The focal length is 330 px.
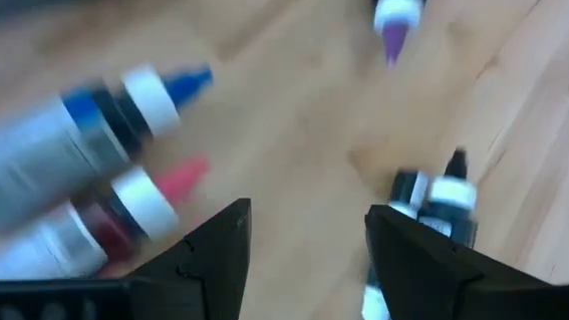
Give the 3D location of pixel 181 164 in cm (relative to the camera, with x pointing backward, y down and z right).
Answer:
(-16.4, 0.2, -5.3)

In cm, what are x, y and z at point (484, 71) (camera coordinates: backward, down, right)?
(-24.7, -6.8, 15.2)

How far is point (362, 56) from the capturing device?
21.0 centimetres

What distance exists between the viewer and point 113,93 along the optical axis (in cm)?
13.2

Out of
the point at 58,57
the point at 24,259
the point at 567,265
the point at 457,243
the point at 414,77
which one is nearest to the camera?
the point at 457,243

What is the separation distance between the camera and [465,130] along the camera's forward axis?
9.18 inches

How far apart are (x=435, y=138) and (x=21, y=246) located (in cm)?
23.0

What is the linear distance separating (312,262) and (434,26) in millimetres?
187

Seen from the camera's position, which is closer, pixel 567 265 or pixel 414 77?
pixel 414 77

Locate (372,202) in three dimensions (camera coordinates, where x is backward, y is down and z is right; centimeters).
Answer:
(-20.1, 2.6, 5.4)

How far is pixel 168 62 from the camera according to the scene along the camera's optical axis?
168mm

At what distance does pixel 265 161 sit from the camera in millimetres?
180

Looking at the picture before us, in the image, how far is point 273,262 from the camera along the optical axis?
0.175m

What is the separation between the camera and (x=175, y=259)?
65mm

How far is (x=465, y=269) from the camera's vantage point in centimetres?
6.4

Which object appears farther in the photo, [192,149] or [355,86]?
[355,86]

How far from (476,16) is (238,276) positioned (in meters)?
0.271

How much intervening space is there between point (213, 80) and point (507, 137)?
222 millimetres

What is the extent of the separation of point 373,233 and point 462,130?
17.3 centimetres

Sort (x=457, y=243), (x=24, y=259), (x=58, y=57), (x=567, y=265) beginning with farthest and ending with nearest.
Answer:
(x=567, y=265) > (x=58, y=57) > (x=24, y=259) > (x=457, y=243)

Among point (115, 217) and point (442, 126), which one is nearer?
point (115, 217)

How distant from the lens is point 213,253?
6.8 cm

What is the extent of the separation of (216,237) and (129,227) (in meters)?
0.070
